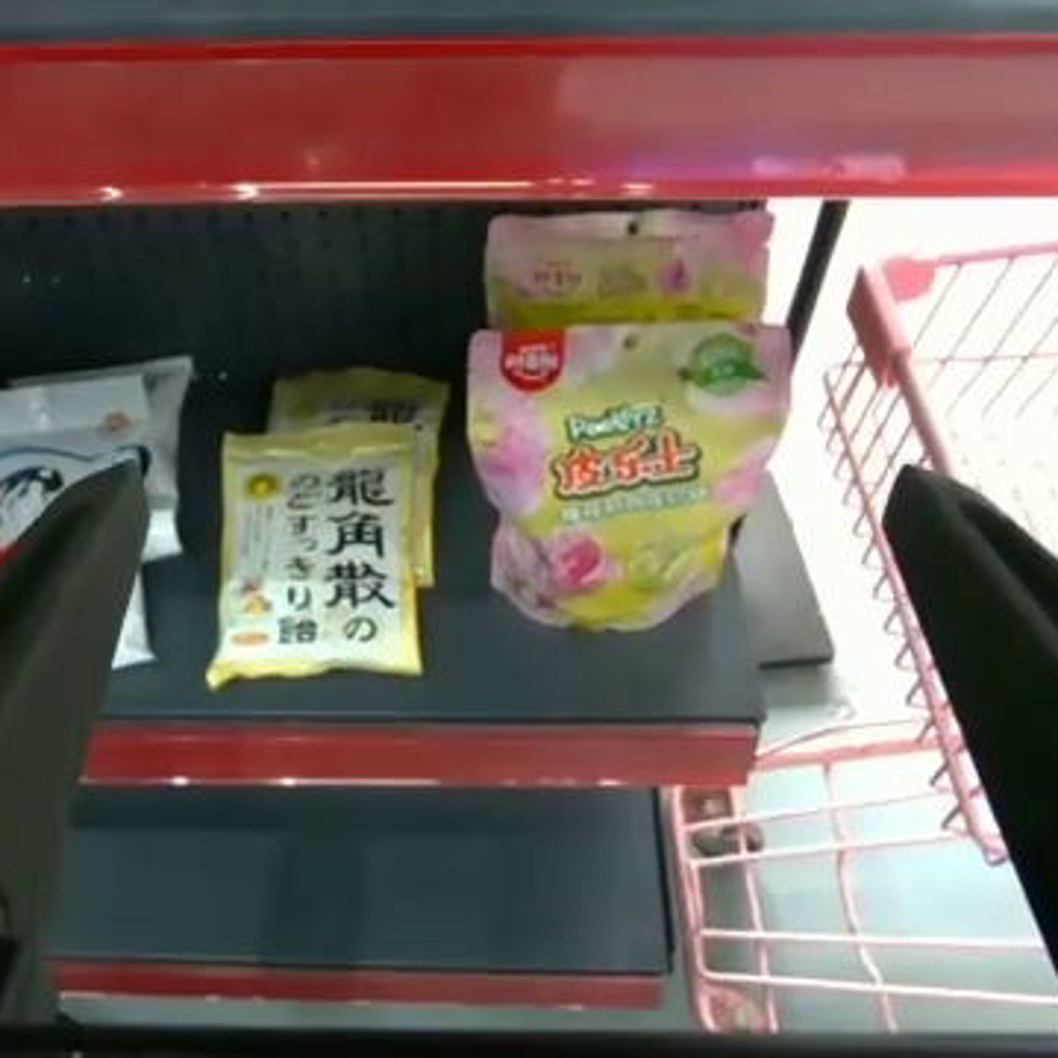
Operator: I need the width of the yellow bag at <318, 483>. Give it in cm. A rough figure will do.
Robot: roughly 12cm
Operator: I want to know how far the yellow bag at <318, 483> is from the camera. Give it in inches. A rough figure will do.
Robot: roughly 26in
